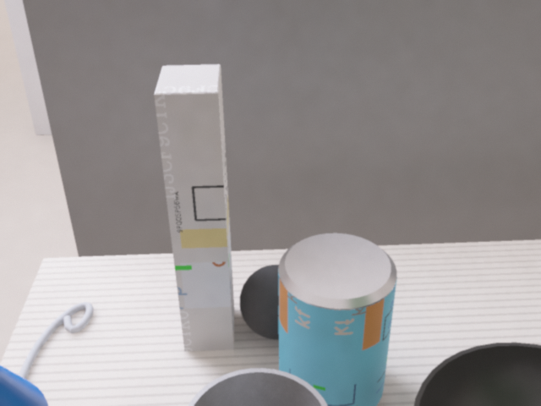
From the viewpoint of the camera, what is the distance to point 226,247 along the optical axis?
435mm

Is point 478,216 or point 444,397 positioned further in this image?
point 478,216

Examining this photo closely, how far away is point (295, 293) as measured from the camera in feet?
1.25

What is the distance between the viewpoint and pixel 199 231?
1.402 ft

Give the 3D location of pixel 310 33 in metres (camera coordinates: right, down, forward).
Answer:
(0.039, -0.163, 0.617)

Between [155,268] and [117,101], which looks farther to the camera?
[117,101]

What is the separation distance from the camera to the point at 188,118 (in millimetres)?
383

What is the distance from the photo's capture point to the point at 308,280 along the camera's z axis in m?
0.39

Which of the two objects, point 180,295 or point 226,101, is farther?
point 226,101

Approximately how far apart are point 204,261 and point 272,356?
3.84 inches

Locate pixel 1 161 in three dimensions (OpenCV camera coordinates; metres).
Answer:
(-0.876, -0.133, 2.082)

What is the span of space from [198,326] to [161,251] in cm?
28.8

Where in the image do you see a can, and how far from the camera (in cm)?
(336, 316), 37.4 cm

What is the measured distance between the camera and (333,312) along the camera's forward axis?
0.37 metres

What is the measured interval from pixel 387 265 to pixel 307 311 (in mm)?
60

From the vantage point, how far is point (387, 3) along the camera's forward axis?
1.985 feet

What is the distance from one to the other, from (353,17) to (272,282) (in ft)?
0.94

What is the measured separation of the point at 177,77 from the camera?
39.4 cm
